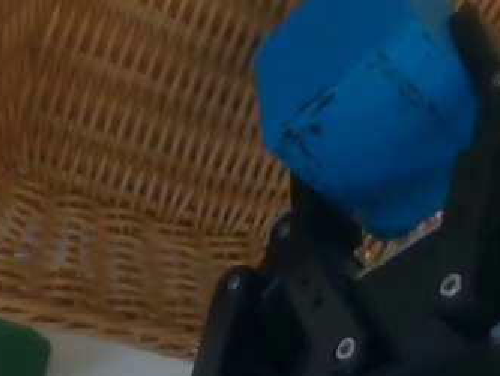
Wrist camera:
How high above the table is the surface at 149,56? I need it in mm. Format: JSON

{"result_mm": 17}

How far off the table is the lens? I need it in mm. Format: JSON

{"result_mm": 333}

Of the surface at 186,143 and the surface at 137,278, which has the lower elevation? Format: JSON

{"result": "surface at 186,143"}

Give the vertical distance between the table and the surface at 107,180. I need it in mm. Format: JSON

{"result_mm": 17}

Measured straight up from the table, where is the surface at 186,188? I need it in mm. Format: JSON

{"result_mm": 17}

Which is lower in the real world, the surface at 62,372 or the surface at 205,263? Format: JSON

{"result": "surface at 62,372"}

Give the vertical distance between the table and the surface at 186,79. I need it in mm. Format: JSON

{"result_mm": 16}

